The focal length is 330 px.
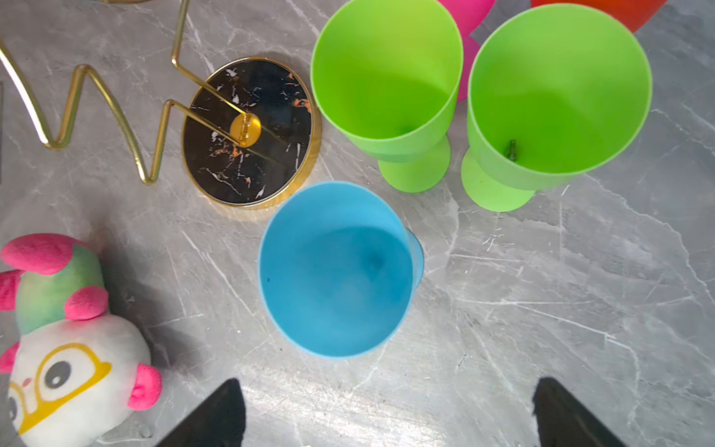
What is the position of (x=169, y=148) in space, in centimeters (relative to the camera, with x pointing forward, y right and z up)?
(40.9, -21.8, 8.4)

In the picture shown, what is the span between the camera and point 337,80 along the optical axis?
7.98 inches

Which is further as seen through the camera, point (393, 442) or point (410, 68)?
point (393, 442)

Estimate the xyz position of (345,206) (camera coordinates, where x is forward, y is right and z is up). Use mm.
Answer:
(203, -6, 10)

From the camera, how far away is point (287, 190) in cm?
35.0

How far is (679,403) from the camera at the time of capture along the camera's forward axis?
0.256 m

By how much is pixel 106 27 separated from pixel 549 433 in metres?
0.600

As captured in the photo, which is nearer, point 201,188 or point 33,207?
point 201,188

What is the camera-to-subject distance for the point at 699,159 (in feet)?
0.862

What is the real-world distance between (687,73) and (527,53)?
0.751 ft

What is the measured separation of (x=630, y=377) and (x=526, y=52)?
0.273 metres

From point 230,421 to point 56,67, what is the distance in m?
0.571

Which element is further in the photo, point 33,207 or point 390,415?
point 33,207

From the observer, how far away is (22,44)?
0.485m

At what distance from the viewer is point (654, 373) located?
0.859ft

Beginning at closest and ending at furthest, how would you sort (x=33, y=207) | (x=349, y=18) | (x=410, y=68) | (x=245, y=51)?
(x=349, y=18), (x=410, y=68), (x=245, y=51), (x=33, y=207)

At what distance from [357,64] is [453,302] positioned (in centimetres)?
21.5

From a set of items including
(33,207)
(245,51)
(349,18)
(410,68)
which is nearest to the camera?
(349,18)

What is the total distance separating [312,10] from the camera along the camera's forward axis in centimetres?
37.5

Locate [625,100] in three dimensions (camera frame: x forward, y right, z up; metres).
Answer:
(0.152, 0.137, 0.059)

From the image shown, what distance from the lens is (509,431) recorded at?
0.289m

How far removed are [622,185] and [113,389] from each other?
0.497 metres

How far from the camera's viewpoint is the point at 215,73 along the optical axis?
1.246ft
